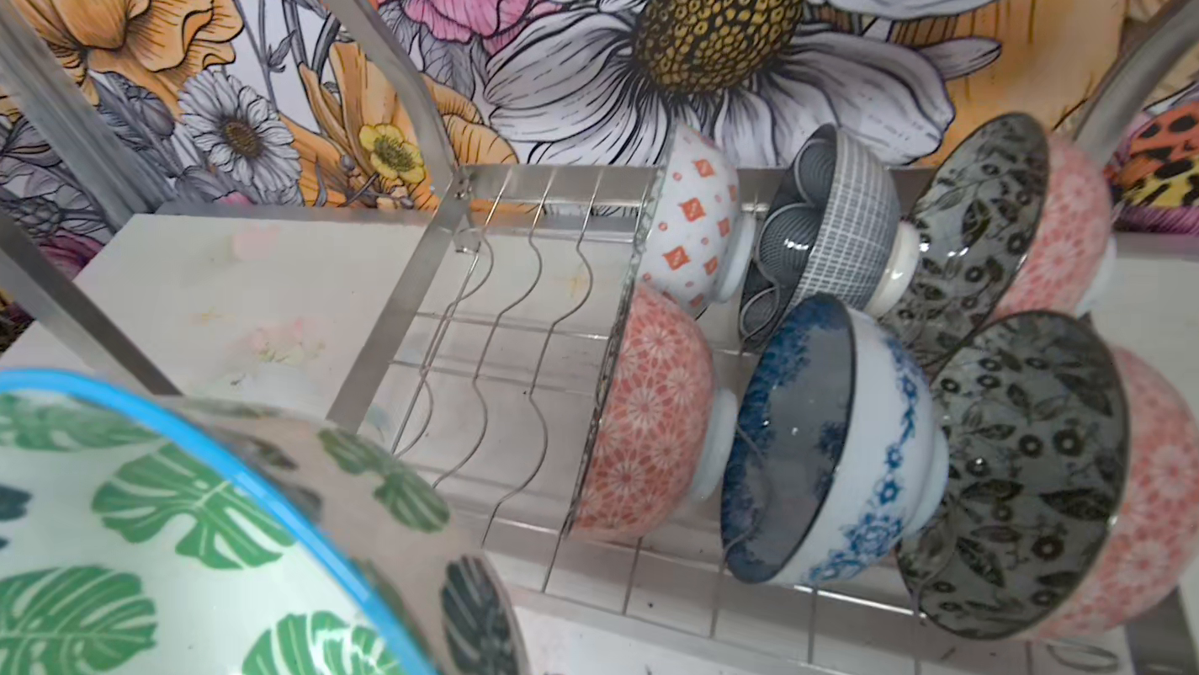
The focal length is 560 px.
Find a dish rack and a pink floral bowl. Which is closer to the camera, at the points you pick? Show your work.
Dish rack: at (480, 375), depth ≈ 39.9 cm
Pink floral bowl: at (665, 435), depth ≈ 21.4 cm
Comparison: 21.4 < 39.9
Answer: pink floral bowl
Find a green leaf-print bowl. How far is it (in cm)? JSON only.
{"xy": [215, 618], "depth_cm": 13.0}
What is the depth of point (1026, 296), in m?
0.231
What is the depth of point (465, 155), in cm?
49.9
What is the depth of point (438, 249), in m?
0.412
